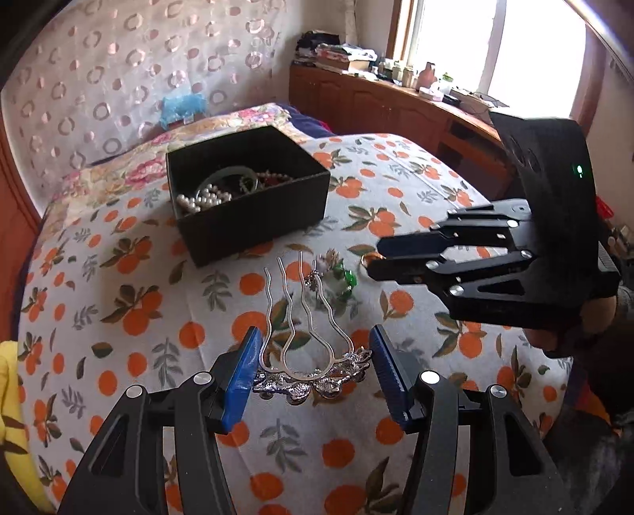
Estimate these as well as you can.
How much more depth does the wooden cabinet at (396, 107) have than the orange-print spread at (119, 317)? (Unit: millimetres)
991 mm.
is the black box at (254, 206) nearer to camera compared to the point at (489, 290)
No.
depth from camera for the silver hair comb at (313, 376)
(Unit: millimetres)
117 mm.
